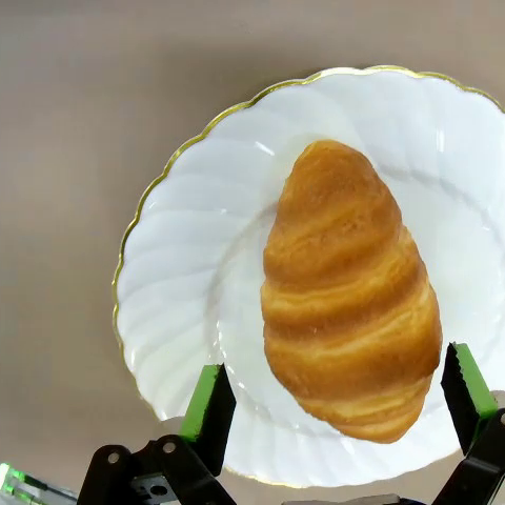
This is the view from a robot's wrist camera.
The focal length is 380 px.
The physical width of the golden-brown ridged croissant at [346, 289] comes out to 0.06 metres.
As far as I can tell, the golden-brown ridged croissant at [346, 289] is 0.12 metres from the camera.
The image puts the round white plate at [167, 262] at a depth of 0.14 metres.
